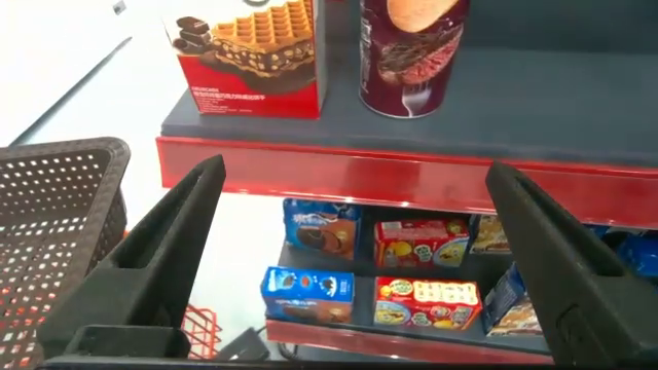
**Question:** If the robot grabbed at the view's centre and missed the orange box at (435, 303), which way should the next attempt move, right or left?
**Answer:** Right

**Question:** Imagine arms parked at each side of the frame. Which arm, right or left, would need to stretch less to reach the orange box at (435, 303)?
**Answer:** Right

